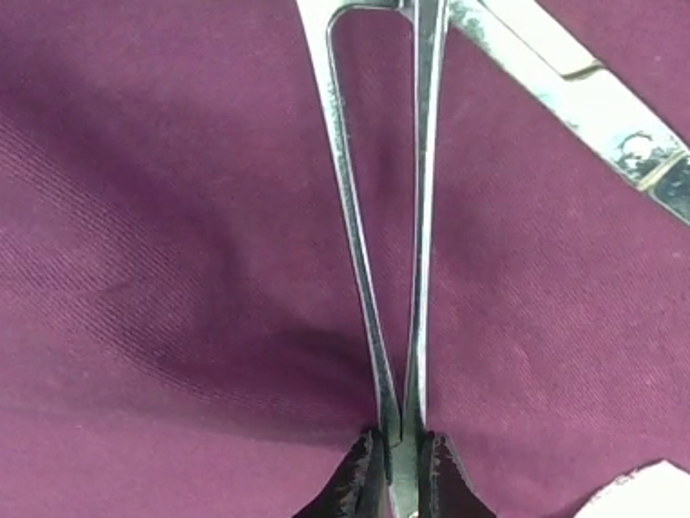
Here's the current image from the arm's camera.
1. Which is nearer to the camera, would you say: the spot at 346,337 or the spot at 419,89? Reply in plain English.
The spot at 419,89 is the nearer one.
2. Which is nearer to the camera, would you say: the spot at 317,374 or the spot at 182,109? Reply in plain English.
The spot at 182,109 is the nearer one.
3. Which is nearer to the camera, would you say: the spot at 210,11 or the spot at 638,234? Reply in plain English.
The spot at 210,11 is the nearer one.
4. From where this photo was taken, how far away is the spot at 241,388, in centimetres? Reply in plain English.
Depth: 15.3 centimetres.
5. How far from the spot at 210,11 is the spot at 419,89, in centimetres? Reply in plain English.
My estimate is 3.1 centimetres.
